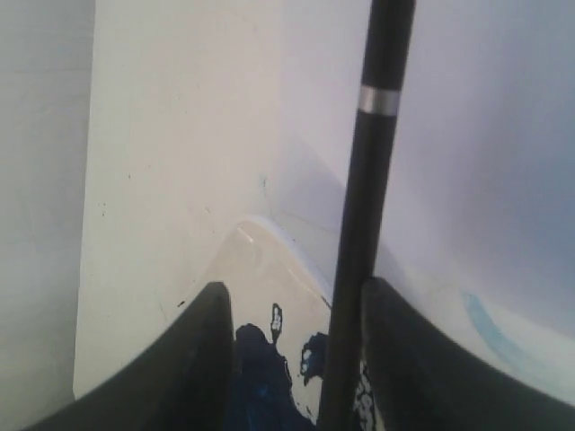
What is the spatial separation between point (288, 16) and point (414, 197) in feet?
0.32

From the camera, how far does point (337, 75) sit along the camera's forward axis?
169mm

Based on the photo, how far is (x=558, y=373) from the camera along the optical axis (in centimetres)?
11.6

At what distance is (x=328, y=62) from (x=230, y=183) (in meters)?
0.10

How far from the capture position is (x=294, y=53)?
18.9 centimetres

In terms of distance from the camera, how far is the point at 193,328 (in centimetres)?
9.4

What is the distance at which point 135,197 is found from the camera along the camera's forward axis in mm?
415

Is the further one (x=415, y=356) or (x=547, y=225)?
(x=547, y=225)

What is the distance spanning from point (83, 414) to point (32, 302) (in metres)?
0.91

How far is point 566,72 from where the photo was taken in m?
0.11

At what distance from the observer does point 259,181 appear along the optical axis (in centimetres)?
22.7

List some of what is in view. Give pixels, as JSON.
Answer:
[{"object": "brush", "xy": [367, 207]}]

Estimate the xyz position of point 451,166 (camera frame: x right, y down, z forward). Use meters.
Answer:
(0.050, -0.009, 0.134)

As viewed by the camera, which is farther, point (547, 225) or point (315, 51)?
point (315, 51)

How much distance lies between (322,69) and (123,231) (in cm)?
35.7

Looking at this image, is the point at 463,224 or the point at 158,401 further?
the point at 463,224

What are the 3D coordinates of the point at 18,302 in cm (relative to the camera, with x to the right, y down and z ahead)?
(-49.1, 19.3, 82.0)

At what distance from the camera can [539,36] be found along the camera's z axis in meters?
0.11
